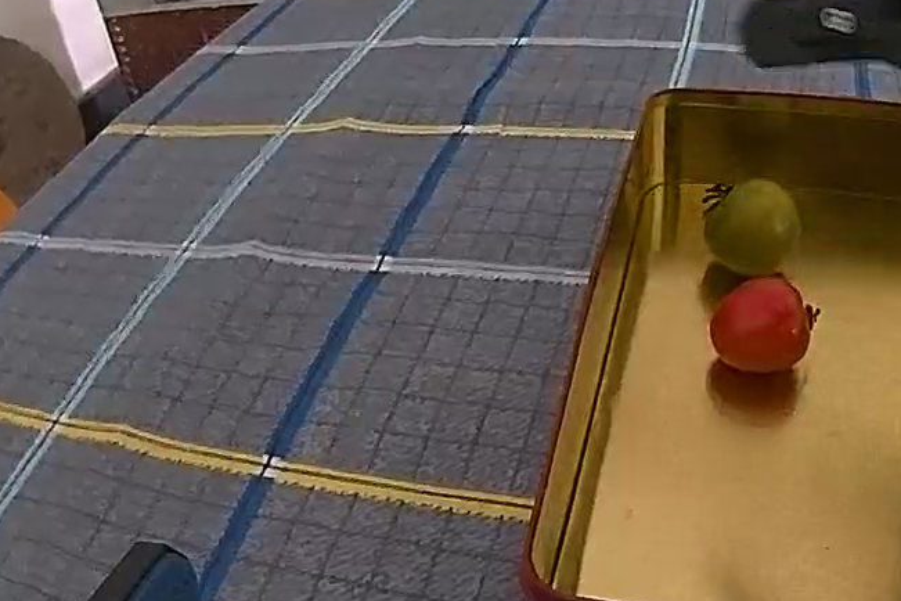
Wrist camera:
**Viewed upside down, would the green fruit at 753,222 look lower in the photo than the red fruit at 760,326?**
yes

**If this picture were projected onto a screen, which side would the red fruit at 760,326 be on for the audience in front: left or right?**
right

